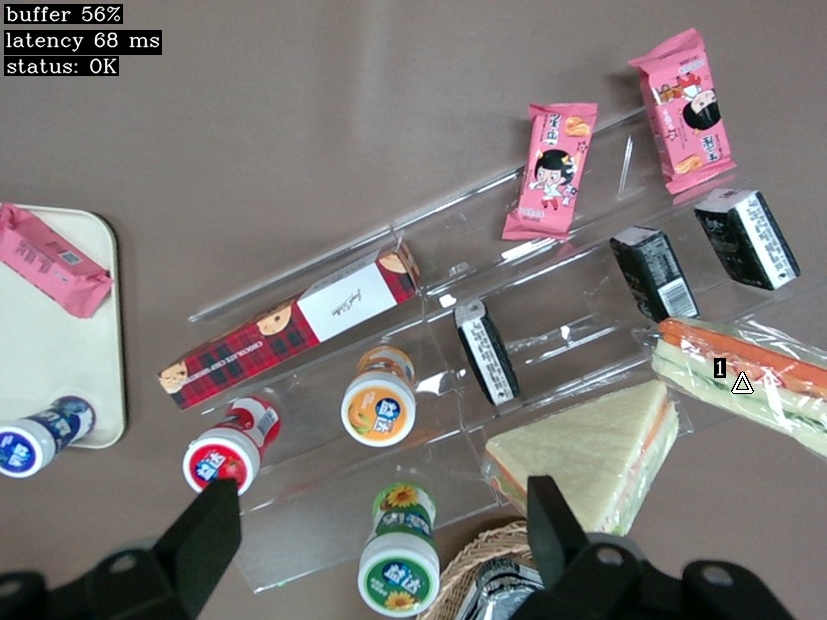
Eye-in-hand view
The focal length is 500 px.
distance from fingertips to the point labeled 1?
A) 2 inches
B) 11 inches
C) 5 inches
B) 11 inches
